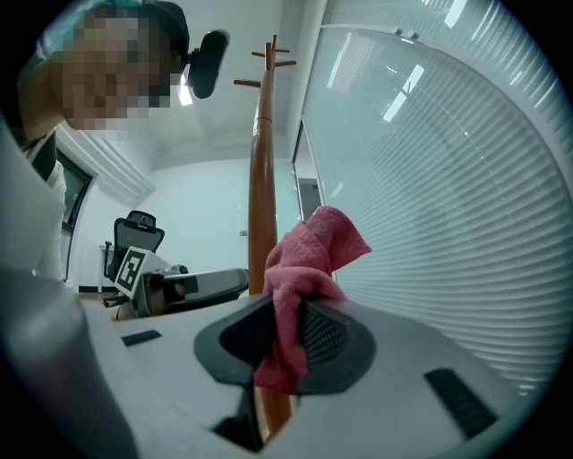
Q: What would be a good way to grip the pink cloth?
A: Pinch it firmly by a bunched fold so that it doesn't slip out.
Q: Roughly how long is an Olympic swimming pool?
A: 50 metres
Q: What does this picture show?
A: It shows a gripper holding a pinkish-red cloth in front of a wooden pole with pegs in a bright, pale room.
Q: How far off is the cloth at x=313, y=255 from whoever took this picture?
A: Approximately 3.7 in.
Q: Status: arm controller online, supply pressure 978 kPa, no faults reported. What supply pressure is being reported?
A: 978 kPa
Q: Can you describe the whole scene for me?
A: A pinkish-red cloth is held at the front of a gripper, with a tall brown wooden pole with short pegs near its top rising behind it. The room has pale walls, a slatted glass-like panel on the right and black office seating in the background. A person with a blurred face leans in at the upper left.
